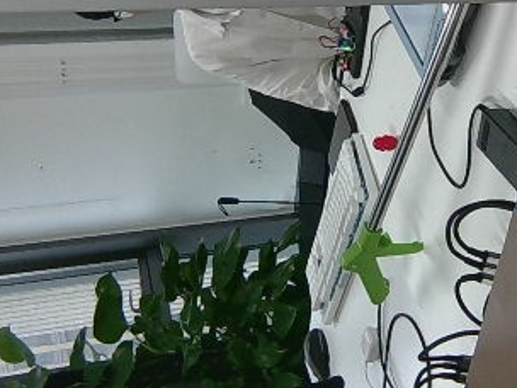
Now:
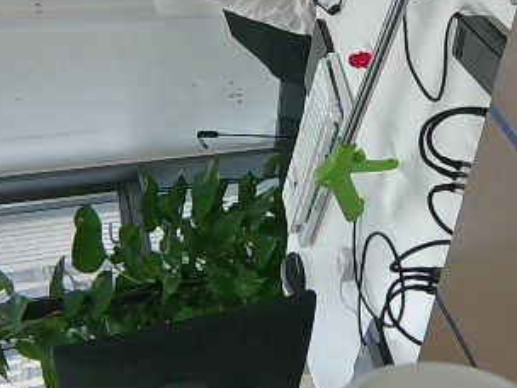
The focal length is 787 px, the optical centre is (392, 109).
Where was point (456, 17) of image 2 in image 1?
[480, 109]
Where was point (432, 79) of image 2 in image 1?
[457, 166]
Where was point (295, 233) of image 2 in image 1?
[318, 310]
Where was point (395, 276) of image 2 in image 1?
[422, 365]
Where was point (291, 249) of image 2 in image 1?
[315, 325]
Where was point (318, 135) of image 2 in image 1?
[343, 214]
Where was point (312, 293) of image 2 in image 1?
[339, 380]
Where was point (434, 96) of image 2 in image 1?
[459, 183]
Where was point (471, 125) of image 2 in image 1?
[498, 217]
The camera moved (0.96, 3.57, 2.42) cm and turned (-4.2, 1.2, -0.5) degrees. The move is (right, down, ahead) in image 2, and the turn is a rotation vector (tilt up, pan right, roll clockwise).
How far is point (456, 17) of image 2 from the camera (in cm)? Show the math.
Same point in image 1: (480, 109)
Lens distortion: small
With the camera's turn undone = (480, 109) rotated by (4.2, -1.2, 0.5) degrees = (464, 52)
Parallax in y = 52 - 17 = 35 px
Pixels from centre = 52 - 109 = -57 px
Depth = (focal length * move down - pixels from centre * move ahead) / parallax = (787 * 3.57 - (-57) * 2.42) / 35 = (2809.59 - (-137.94)) / 35 = 2947.53 / 35 = 84.2 cm
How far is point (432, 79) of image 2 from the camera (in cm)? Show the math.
Same point in image 1: (457, 166)
Lens distortion: small
With the camera's turn undone = (457, 166) rotated by (4.2, -1.2, 0.5) degrees = (440, 109)
Parallax in y = 109 - 79 = 30 px
Pixels from centre = 109 - 109 = 0 px
Depth = (focal length * move down - pixels from centre * move ahead) / parallax = (787 * 3.57 - 0 * 2.42) / 30 = (2809.59 - 0) / 30 = 2809.59 / 30 = 93.7 cm
